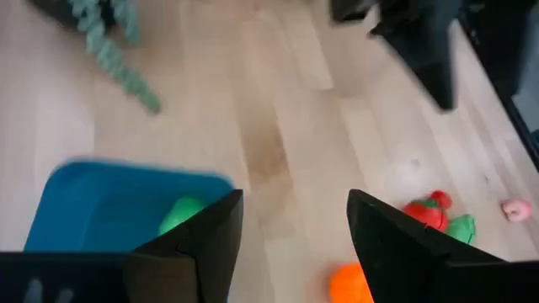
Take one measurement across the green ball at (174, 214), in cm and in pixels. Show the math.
Actual span ≈ 3.9 cm
Opposite edges: (160, 224), (197, 199)
Apparent span = √((197 - 160)² + (224 - 199)²) = 45 px
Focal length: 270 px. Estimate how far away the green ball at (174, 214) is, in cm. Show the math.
Distance = focal length × actual span / apparent span = 270 × 3.9 / 45 = 23.4 cm
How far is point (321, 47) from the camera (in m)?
0.392
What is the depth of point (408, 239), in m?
0.066
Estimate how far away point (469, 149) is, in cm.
40.6
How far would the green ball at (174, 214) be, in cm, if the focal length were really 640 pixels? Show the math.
Distance = focal length × actual span / apparent span = 640 × 3.9 / 45 = 55.5 cm
